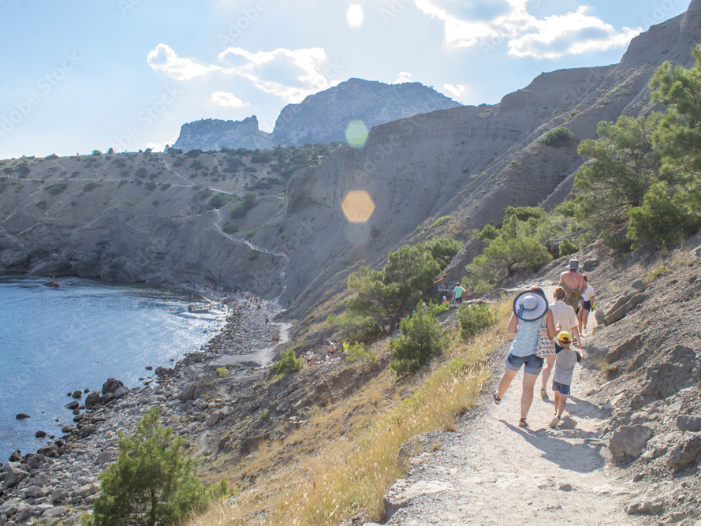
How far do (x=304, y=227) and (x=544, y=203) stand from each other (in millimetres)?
36789

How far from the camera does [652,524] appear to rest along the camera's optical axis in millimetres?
3350

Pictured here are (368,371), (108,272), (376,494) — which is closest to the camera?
(376,494)

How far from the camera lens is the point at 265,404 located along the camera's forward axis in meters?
18.7

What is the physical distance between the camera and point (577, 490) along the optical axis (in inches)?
164

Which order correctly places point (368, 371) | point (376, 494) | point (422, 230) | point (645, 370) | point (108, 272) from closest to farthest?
point (376, 494) → point (645, 370) → point (368, 371) → point (422, 230) → point (108, 272)

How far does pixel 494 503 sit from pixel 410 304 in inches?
753

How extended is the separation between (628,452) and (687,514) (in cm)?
116

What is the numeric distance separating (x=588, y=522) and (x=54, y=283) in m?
72.2

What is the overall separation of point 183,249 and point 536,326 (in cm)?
7359

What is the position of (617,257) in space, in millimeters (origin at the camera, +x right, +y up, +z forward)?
(7713, 160, 12909)

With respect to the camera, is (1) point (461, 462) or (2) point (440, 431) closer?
(1) point (461, 462)

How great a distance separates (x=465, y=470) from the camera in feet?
16.0

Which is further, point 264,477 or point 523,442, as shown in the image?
point 264,477

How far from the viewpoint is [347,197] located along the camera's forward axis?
57.7m

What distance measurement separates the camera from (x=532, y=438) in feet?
18.0

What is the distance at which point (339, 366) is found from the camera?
1725cm

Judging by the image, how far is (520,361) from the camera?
6.10 m

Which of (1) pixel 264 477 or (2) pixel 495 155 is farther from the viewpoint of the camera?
(2) pixel 495 155

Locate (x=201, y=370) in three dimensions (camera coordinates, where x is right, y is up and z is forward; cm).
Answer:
(-1085, -780, 3196)

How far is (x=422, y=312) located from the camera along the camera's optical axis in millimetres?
13661

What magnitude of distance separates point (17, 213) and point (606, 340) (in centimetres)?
9531

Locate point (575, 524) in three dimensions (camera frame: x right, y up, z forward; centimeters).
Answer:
(184, -214, 364)
